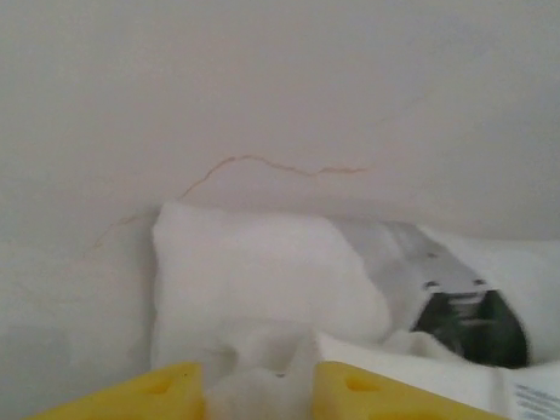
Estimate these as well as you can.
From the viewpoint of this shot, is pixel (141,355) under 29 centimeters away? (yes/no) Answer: yes
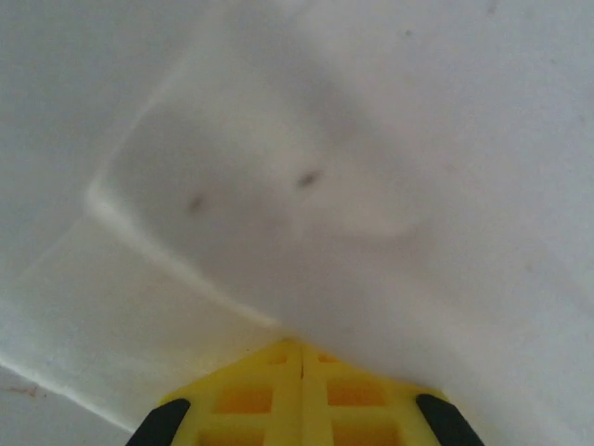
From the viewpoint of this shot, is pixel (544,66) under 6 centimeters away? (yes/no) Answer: no
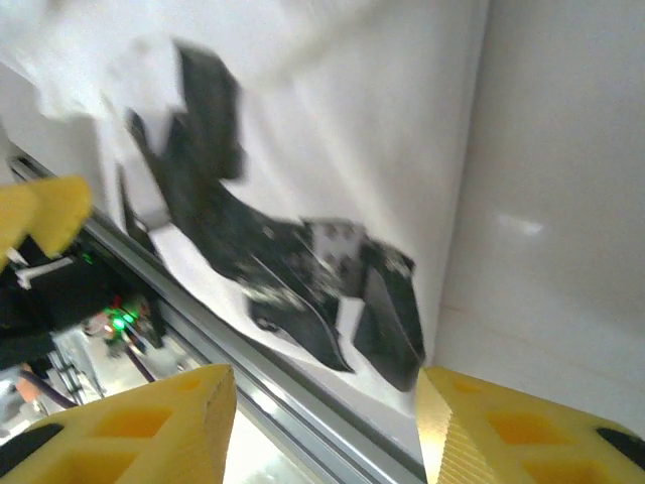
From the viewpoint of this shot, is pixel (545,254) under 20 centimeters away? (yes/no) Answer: yes
